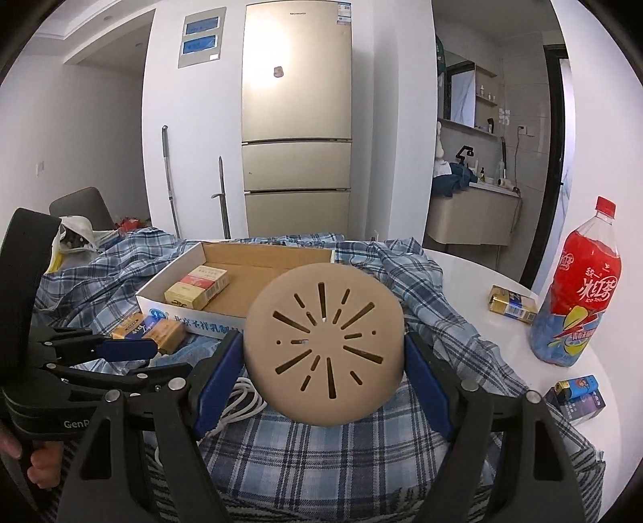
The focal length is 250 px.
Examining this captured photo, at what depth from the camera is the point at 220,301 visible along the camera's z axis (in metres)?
0.318

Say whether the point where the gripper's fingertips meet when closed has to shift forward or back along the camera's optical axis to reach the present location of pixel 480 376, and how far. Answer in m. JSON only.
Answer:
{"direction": "forward", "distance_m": 0.037}

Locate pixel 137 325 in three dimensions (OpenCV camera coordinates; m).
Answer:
(-0.219, 0.067, 0.230)

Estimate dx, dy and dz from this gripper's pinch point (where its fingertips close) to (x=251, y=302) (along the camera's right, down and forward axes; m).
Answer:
(-0.094, 0.009, 0.192)

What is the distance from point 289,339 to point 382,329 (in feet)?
0.140

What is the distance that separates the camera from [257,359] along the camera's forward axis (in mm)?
103

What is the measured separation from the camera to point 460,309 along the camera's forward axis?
1.035ft

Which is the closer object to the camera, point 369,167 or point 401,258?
point 401,258

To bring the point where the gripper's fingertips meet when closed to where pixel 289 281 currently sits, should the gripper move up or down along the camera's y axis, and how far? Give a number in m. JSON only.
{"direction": "up", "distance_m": 0.030}

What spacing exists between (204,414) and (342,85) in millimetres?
1238

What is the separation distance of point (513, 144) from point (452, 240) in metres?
1.107

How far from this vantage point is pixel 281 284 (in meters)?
0.120

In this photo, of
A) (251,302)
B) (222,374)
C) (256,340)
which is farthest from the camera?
(251,302)

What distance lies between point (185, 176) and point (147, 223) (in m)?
1.798

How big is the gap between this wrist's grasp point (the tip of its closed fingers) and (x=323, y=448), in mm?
104

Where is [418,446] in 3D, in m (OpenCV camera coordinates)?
(0.079, 0.142, 0.148)

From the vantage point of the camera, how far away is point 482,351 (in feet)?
0.611

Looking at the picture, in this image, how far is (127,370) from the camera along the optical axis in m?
0.187

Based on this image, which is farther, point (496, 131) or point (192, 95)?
point (496, 131)

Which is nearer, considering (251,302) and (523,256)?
(251,302)

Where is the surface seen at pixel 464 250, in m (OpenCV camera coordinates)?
(1.271, -0.157, 1.914)

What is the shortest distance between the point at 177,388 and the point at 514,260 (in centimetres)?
222.9

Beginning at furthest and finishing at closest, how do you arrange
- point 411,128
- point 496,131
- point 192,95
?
point 496,131 > point 192,95 > point 411,128

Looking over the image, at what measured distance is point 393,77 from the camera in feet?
3.334

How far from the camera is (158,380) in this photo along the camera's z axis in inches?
4.60

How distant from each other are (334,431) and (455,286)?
31.5 cm

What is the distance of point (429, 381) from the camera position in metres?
0.077
